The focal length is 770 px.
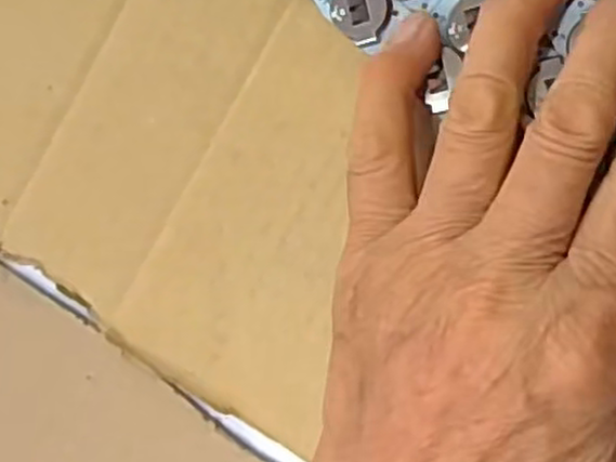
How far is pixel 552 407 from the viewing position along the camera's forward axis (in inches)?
6.60

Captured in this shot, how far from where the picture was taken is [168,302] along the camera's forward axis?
0.25m

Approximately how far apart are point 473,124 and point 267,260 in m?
0.08

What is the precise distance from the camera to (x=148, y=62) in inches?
9.76

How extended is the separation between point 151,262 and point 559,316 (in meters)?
0.14

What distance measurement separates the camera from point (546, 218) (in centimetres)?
17.6

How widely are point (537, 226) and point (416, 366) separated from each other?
0.04 m

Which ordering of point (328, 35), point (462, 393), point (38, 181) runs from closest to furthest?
point (462, 393), point (328, 35), point (38, 181)

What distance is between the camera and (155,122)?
9.77 inches

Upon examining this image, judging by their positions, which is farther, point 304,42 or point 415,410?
point 304,42

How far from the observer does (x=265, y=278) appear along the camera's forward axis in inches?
9.49

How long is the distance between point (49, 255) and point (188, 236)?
0.05 meters

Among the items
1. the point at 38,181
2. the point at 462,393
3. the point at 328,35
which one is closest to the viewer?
the point at 462,393

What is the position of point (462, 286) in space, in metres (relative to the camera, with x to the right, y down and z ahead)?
(0.036, 0.013, 0.178)

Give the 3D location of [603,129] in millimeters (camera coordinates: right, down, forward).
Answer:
(71, -25, 178)

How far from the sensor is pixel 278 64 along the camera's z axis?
0.24 m

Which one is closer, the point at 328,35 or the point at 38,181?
the point at 328,35

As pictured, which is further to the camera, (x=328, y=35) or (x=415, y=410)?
(x=328, y=35)

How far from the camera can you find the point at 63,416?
24.84 inches

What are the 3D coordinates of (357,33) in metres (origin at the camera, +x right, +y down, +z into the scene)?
(0.015, -0.058, 0.223)

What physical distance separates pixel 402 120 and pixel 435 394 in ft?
0.23

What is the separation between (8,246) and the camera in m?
0.27

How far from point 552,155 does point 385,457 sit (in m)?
0.08
